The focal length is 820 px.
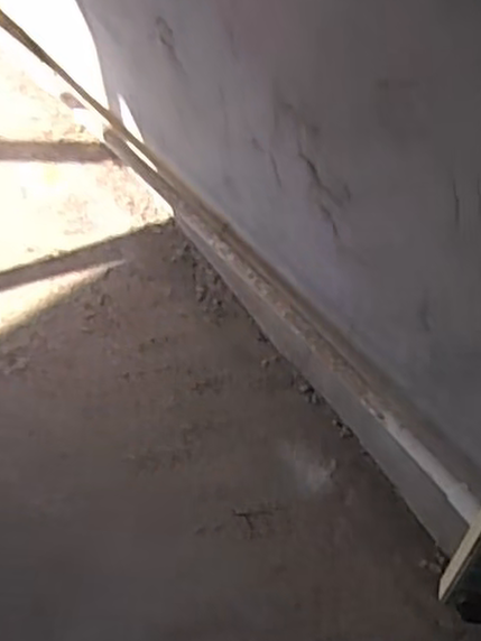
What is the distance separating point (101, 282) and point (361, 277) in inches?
23.26

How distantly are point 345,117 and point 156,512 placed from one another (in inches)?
26.11

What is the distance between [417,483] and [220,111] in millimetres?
610

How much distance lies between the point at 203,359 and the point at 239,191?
308 mm

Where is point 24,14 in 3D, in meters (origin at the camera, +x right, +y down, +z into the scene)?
(-0.459, -0.653, 1.909)

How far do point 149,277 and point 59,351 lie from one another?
19.8 cm

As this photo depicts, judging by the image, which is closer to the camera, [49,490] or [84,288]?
[49,490]

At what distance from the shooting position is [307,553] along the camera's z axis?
1199 mm

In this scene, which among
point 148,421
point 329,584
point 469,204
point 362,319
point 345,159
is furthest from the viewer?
point 148,421

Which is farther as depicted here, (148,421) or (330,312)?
(148,421)

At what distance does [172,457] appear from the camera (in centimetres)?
128.7

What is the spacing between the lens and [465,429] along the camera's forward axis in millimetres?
976

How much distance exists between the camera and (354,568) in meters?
1.183

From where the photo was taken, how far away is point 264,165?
1088 mm

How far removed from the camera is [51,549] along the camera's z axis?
1229mm

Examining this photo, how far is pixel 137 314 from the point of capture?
4.671 feet

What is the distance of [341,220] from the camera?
988 mm

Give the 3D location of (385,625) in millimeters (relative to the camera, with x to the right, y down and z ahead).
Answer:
(206, 438, 1130)

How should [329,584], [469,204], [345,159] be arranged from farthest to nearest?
[329,584], [345,159], [469,204]

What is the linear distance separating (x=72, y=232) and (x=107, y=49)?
0.310m

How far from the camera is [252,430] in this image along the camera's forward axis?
1.292m

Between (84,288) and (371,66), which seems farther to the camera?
(84,288)

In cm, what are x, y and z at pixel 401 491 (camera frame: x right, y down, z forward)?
(25.0, 26.4, 123.8)
